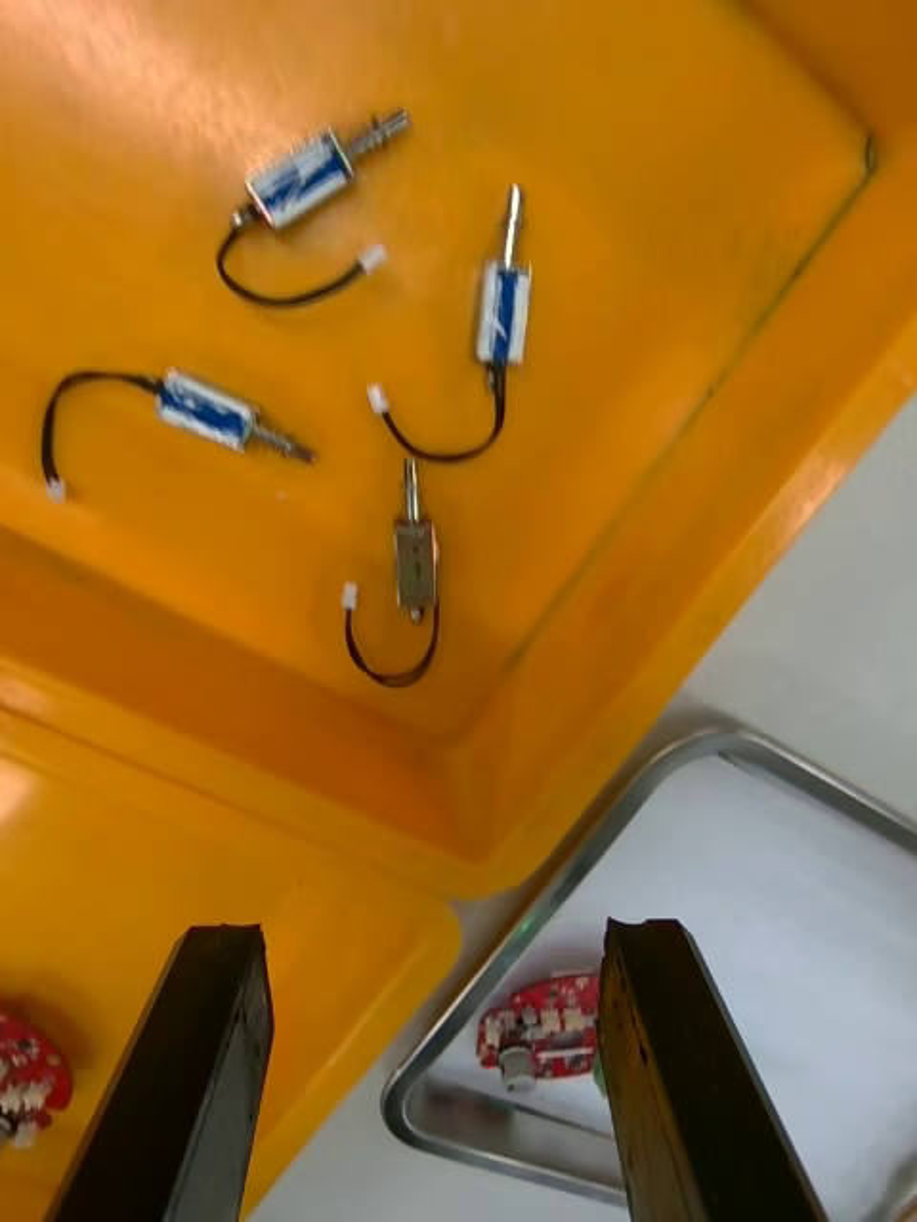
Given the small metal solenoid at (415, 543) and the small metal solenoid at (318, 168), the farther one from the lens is the small metal solenoid at (415, 543).
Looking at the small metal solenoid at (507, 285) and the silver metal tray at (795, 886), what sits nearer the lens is the small metal solenoid.
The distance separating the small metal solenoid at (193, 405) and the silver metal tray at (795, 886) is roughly 349 millimetres.
